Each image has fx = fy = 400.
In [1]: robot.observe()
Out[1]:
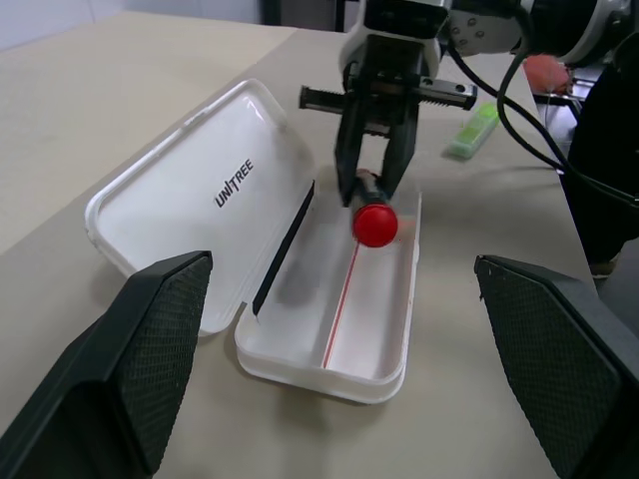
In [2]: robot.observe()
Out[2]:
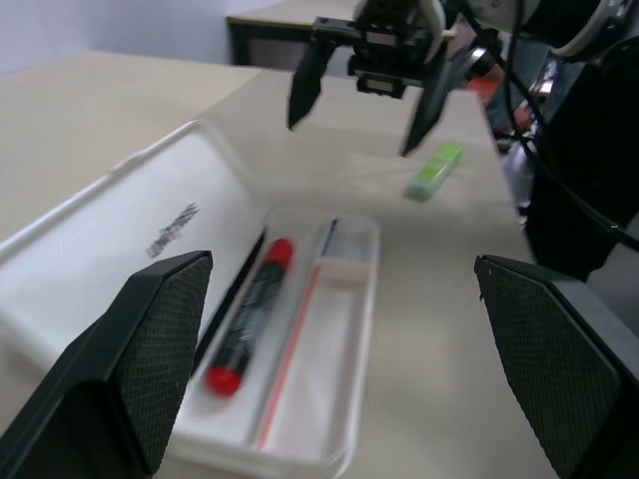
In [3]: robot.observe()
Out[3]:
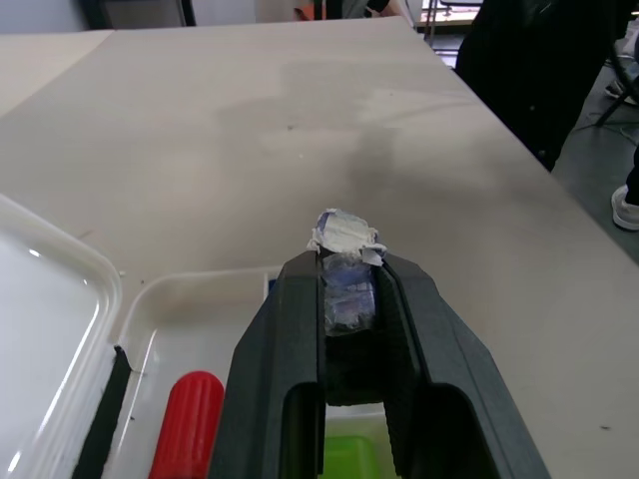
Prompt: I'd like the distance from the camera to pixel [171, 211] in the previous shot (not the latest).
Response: 0.226 m

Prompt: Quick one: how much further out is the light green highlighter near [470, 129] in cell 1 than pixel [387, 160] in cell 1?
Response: 0.170 m

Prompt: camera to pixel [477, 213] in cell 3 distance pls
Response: 0.198 m

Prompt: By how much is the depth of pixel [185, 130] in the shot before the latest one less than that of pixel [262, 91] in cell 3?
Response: 0.078 m

